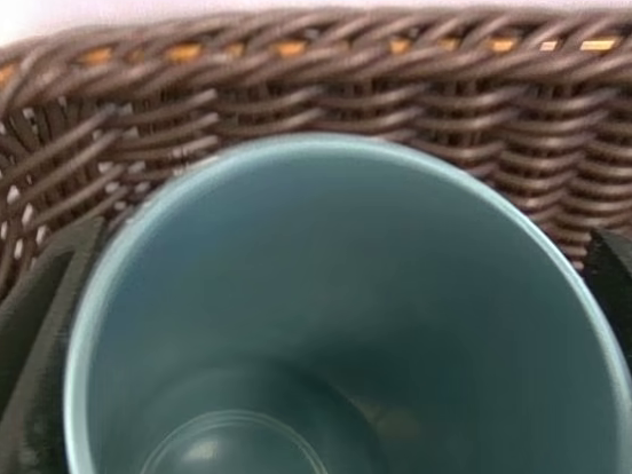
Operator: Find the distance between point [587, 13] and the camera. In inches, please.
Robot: Around 6.2in.
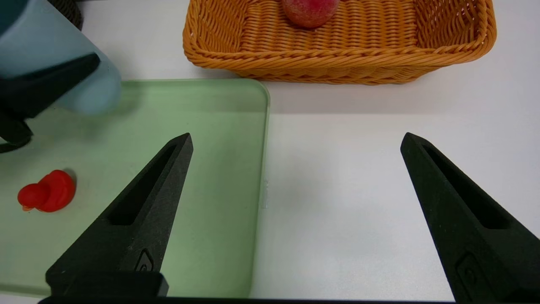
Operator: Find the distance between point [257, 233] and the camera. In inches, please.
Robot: Around 11.5in.
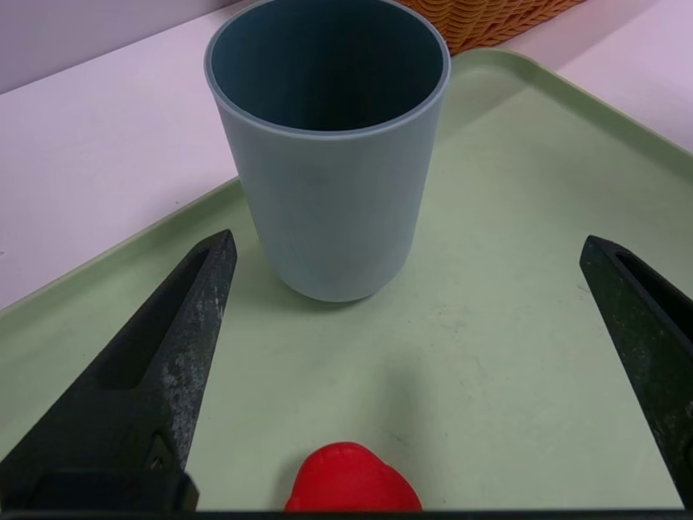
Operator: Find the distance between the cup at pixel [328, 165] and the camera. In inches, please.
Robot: Around 5.0in.
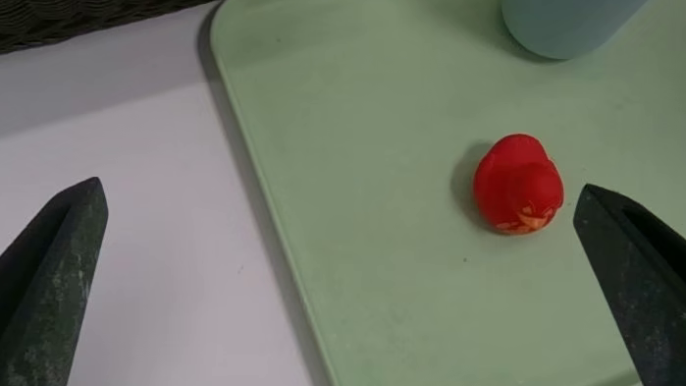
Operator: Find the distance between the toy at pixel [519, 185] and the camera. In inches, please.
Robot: Around 12.1in.
